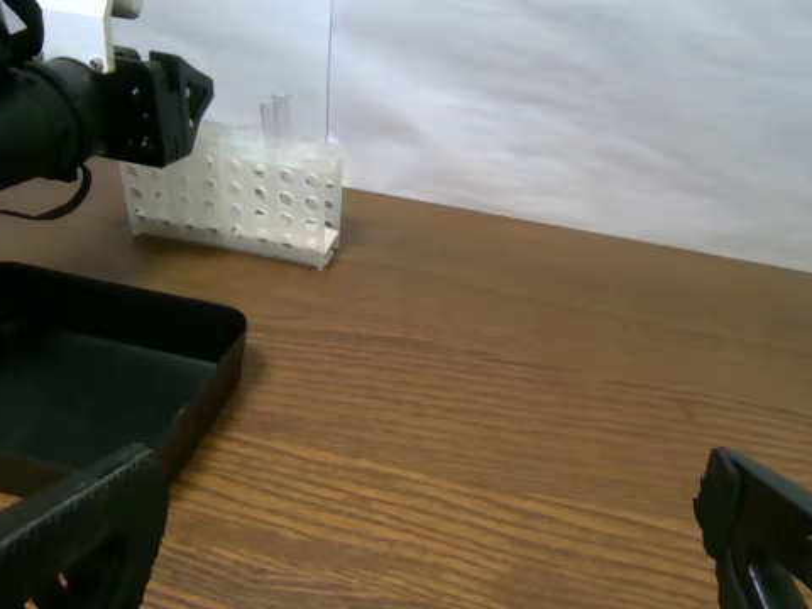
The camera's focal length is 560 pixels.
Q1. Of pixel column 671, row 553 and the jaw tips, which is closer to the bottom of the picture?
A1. pixel column 671, row 553

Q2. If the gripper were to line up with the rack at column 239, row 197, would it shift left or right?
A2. left

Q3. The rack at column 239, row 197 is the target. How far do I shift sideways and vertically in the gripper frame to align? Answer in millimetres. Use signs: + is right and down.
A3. (-168, 63)

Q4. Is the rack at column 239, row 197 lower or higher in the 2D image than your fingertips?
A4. higher

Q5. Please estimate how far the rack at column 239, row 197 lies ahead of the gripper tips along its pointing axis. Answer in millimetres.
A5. 379

